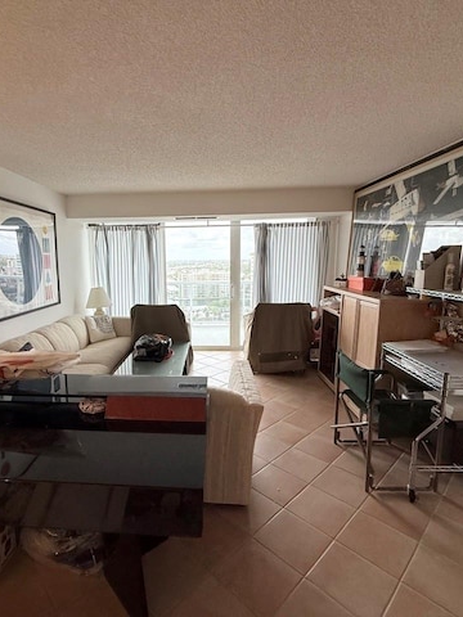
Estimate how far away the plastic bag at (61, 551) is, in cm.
147.3
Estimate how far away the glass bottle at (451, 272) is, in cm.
219.4
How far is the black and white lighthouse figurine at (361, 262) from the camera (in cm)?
339.5
